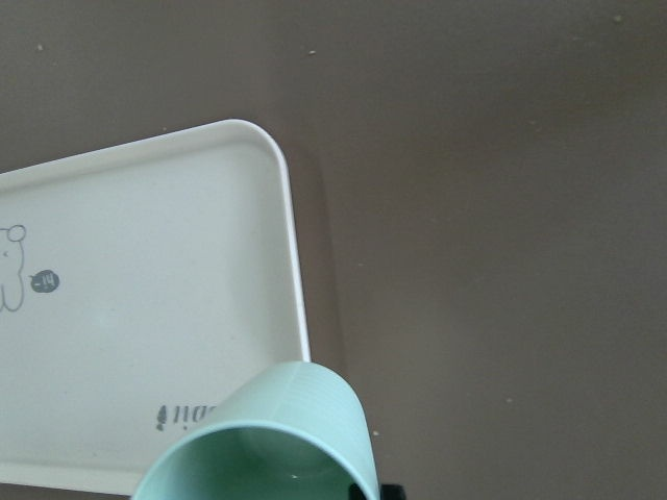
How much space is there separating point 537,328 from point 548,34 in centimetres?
14.0

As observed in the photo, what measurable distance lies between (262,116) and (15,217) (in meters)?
0.212

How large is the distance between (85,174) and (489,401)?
0.956ft

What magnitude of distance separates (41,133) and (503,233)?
32.2cm

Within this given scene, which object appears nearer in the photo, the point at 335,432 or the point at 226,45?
the point at 335,432

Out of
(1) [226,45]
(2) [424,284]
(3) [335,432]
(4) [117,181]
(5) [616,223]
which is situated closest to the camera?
(3) [335,432]

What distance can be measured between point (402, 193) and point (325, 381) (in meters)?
0.104

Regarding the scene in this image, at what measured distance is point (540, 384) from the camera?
0.761 feet

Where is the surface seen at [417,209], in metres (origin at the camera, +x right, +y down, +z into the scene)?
(0.043, -0.020, 0.251)

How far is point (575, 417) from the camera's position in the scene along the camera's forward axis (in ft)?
0.744

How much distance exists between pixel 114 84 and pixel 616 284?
319 millimetres

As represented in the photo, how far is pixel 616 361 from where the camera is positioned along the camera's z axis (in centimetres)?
22.1

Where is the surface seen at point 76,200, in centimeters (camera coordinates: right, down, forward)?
(-17.8, -3.3, 33.2)

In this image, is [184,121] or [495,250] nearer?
[495,250]

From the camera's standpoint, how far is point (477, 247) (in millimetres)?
241

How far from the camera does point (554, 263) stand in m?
0.229

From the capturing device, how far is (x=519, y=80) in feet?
0.764

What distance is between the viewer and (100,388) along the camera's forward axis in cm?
32.7

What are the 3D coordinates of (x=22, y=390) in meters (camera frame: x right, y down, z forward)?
(-0.230, 0.104, 0.353)

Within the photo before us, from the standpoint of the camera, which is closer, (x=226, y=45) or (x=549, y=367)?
(x=549, y=367)

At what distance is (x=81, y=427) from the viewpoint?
1.094ft

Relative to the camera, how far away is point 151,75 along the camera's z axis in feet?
1.016

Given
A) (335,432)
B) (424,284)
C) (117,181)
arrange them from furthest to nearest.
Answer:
(117,181), (424,284), (335,432)
